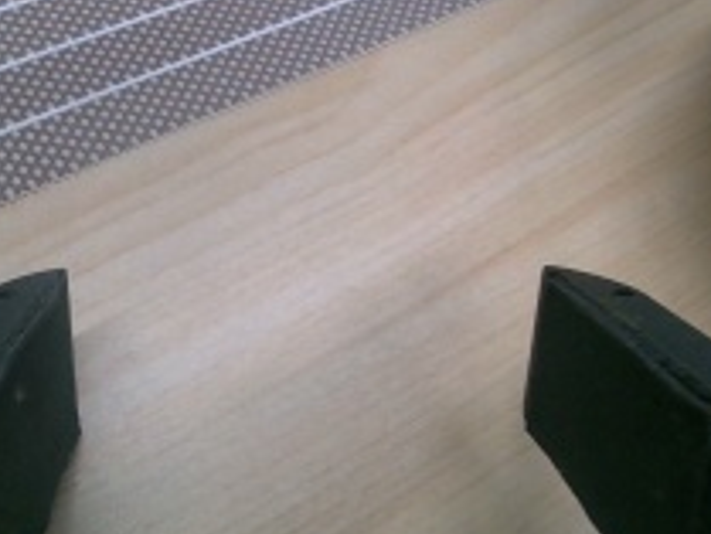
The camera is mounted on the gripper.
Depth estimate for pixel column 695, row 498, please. approximately 7.2cm
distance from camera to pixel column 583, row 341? approximately 8.9cm
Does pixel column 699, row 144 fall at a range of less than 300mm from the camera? yep
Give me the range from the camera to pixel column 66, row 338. approximately 8.3cm
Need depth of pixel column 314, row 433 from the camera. approximately 11.1cm
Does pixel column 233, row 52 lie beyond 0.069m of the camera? yep
